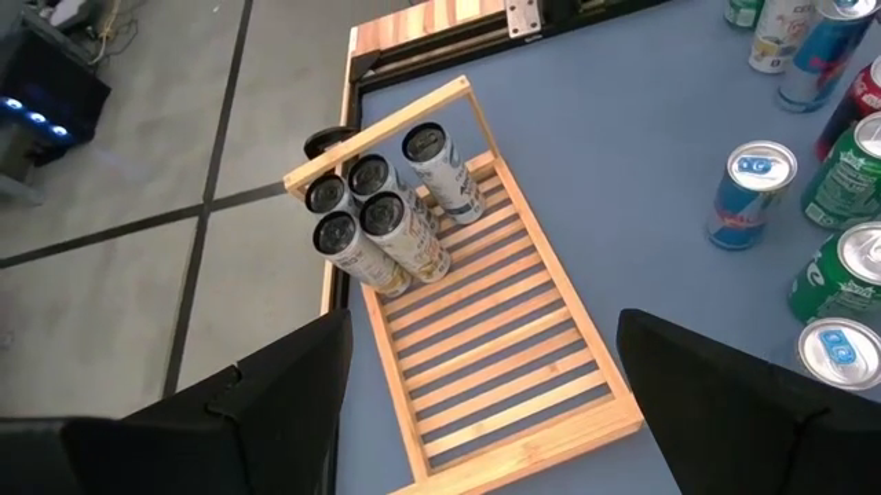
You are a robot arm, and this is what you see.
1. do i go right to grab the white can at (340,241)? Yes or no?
No.
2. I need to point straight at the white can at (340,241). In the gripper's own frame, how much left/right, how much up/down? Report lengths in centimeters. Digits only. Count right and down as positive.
(-12.8, 10.5)
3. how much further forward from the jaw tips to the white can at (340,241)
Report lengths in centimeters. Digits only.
37.6
